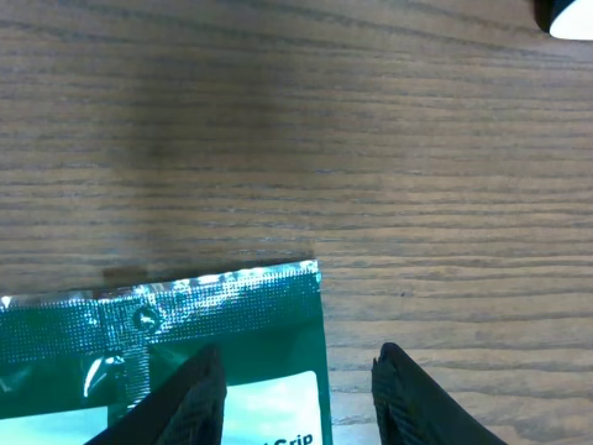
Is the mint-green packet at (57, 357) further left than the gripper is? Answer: Yes.
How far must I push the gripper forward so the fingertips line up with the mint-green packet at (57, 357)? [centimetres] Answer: 4.0 cm.
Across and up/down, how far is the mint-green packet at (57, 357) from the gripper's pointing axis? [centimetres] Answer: 8.9 cm to the left, 3.8 cm down.
